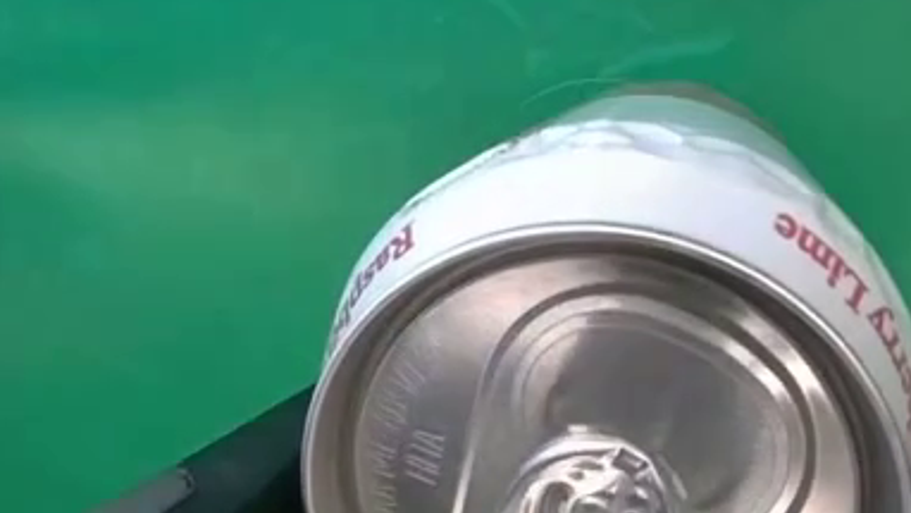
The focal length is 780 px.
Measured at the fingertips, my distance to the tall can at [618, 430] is 3.2cm.
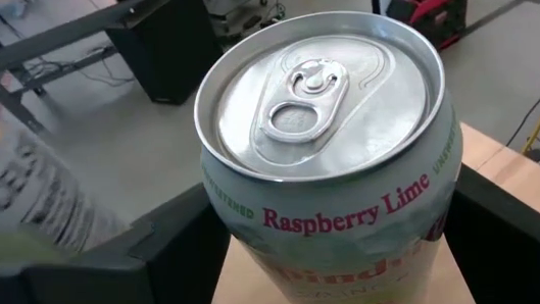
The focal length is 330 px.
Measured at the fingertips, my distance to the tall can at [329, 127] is 4.3cm.
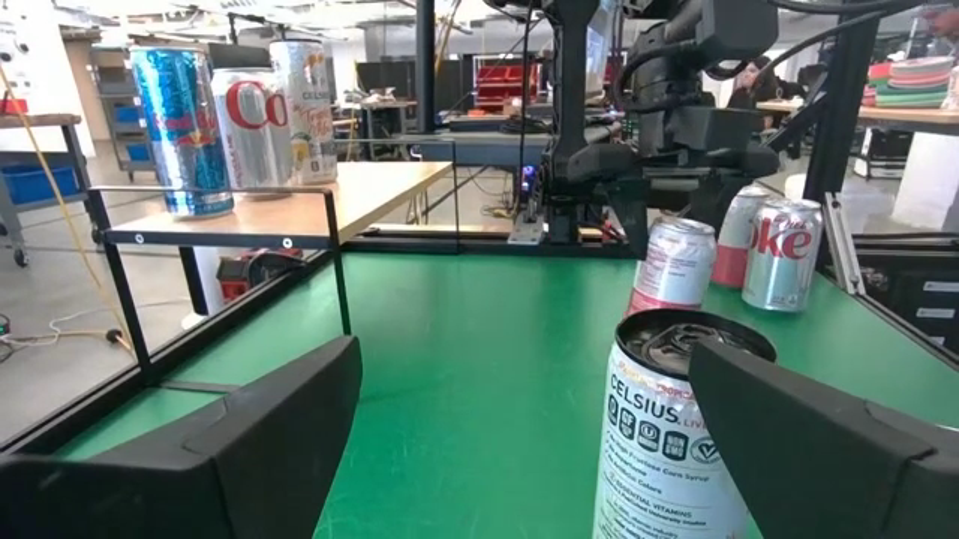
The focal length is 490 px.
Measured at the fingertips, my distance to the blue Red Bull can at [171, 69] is 39.1cm.
